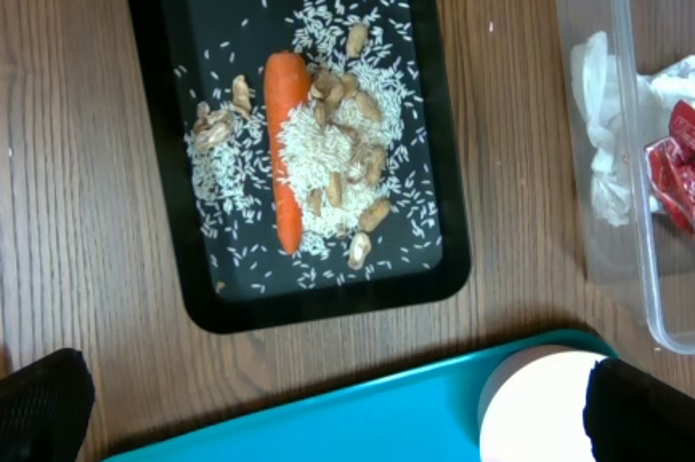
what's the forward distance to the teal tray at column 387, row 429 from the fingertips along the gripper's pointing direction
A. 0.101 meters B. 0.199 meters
B. 0.199 meters

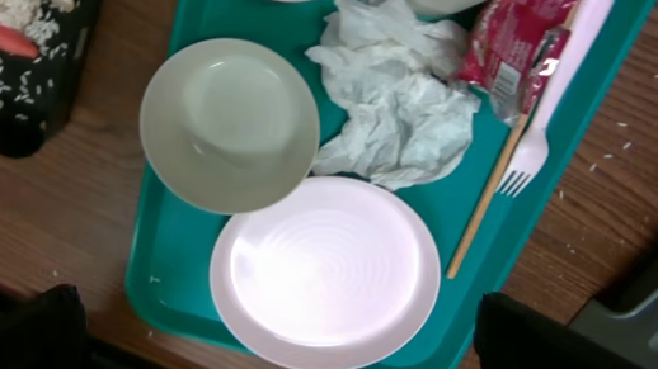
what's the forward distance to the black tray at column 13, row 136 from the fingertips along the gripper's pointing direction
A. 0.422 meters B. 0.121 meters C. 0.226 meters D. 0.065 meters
C. 0.226 meters

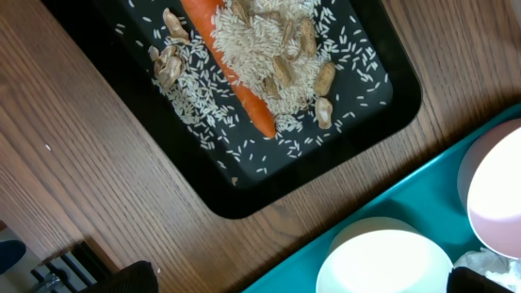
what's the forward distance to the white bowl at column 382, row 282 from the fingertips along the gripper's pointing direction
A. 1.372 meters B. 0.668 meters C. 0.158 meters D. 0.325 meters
C. 0.158 meters

